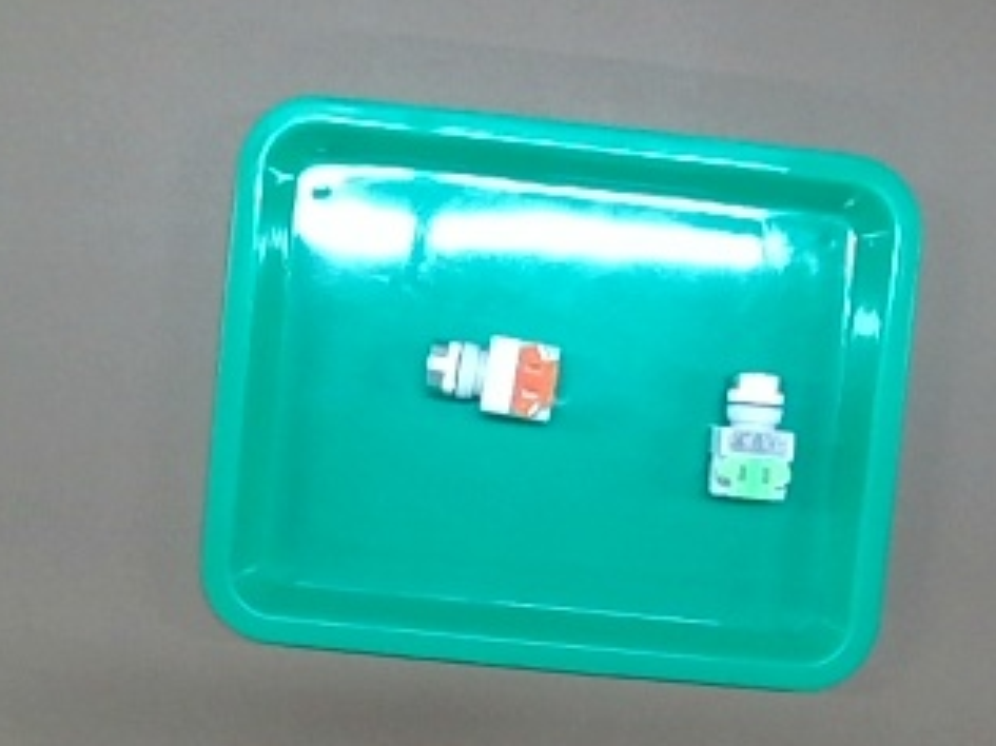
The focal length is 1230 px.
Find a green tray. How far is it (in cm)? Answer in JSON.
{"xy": [384, 519], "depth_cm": 62.2}
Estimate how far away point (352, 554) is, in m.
0.622
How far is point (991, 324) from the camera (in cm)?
63.1
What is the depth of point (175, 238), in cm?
61.3
